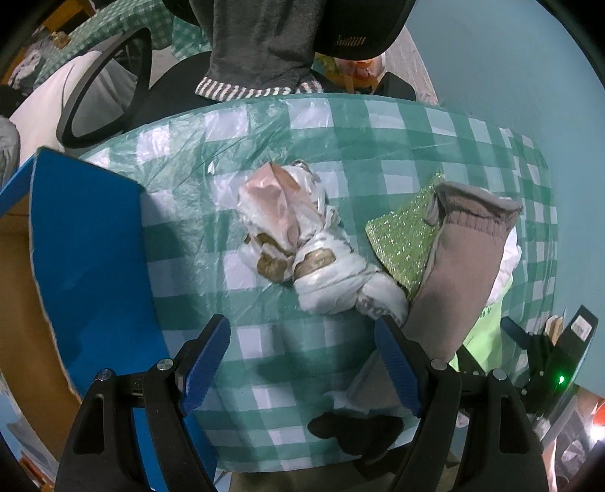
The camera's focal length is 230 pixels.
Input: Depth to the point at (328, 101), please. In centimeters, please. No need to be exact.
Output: 17 centimeters
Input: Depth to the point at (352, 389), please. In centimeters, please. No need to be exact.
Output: 16 centimeters
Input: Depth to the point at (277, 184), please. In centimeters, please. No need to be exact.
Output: 13 centimeters
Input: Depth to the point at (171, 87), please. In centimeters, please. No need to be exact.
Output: 35 centimeters
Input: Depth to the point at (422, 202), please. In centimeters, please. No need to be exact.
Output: 17 centimeters
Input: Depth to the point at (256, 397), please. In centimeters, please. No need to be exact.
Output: 18 centimeters
